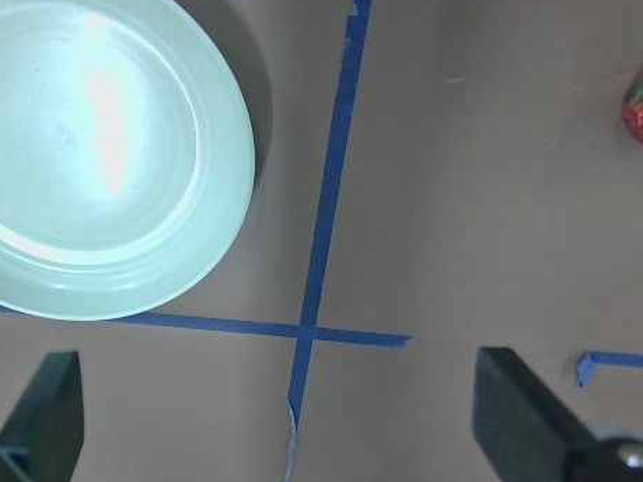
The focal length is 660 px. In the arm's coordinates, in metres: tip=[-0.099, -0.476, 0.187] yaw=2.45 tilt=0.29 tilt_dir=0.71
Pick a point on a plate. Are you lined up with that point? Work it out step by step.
Plate: at (52, 121)
Going straight down, the gripper lands at: (279, 104)
Offset right in the picture ≈ -0.113 m
Offset up in the picture ≈ -0.008 m
Picture right, in the arm's axes = (cos(yaw), sin(yaw)) = (cos(2.45), sin(2.45)) = (-0.770, 0.638)
Picture up, in the arm's axes = (-sin(yaw), cos(yaw)) = (-0.638, -0.770)
Move = offset right × picture right + offset up × picture up = -0.113 × (-0.770, 0.638) + (-0.008) × (-0.638, -0.770) = (0.092, -0.066) m
Target = tip + move = (-0.099, -0.476) + (0.092, -0.066) = (-0.007, -0.542) m
Length of the move = √(0.092² + (-0.066)²) = 0.113 m
Lined up (within 0.02 m)? 0.113 ≥ 0.02, so no
